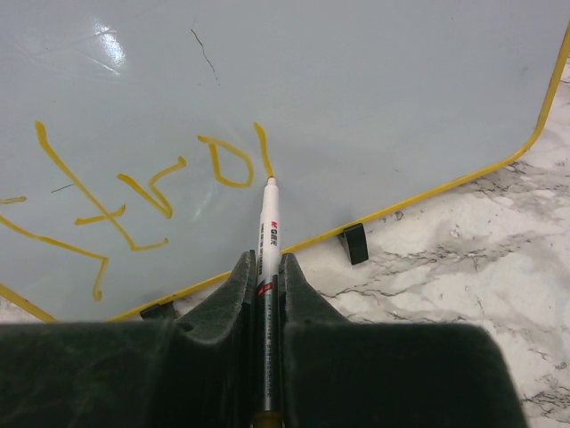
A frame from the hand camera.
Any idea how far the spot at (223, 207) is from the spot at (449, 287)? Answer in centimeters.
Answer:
My estimate is 16.2 centimeters.
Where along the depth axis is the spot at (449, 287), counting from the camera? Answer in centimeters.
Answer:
23.9 centimeters, roughly.
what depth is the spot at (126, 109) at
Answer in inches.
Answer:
Its depth is about 5.9 inches.
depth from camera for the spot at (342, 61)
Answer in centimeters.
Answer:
I'd estimate 16.1 centimeters.
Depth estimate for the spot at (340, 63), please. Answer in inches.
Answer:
Approximately 6.4 inches.
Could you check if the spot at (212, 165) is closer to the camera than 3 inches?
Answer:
Nope
